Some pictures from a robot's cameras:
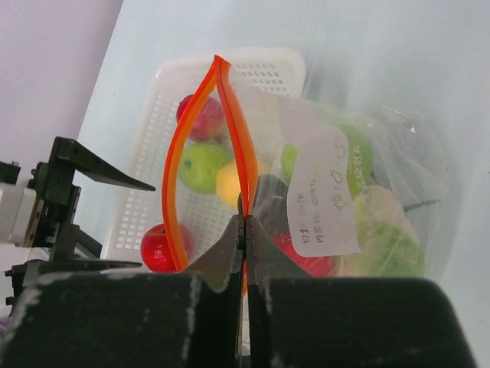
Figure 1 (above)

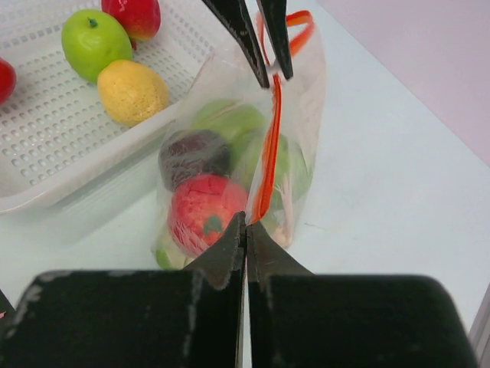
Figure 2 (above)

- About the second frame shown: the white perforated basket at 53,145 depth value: 337mm
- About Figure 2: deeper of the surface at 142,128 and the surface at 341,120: The surface at 341,120
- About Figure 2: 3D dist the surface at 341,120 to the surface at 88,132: 386mm
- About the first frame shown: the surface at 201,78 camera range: 446mm
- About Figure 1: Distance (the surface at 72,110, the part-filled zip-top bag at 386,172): 819mm
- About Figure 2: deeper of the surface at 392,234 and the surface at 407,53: The surface at 407,53
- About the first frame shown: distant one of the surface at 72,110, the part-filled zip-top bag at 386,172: The surface at 72,110
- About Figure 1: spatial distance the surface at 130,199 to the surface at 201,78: 216mm
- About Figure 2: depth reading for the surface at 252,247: 101mm
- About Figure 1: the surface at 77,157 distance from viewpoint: 301mm
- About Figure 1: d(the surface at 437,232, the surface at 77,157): 380mm
